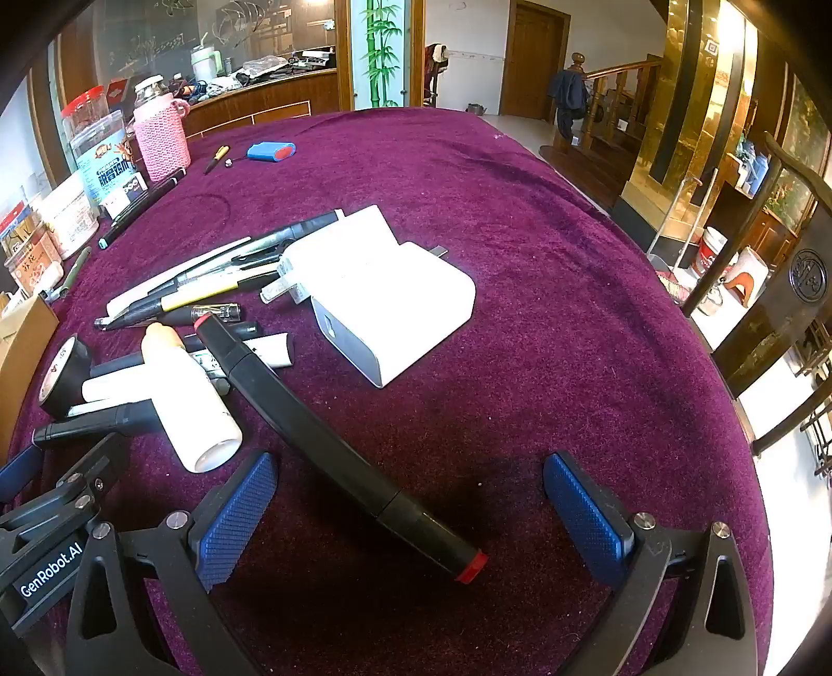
> Going sideways from the left border of the picture to the white charger block at (388, 313), would the path cross the white tube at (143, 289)'s horizontal position?
yes
> If this photo were flipped top-to-bottom, which side of the white charger block at (388, 313) would the white tube be on: right or left?
left
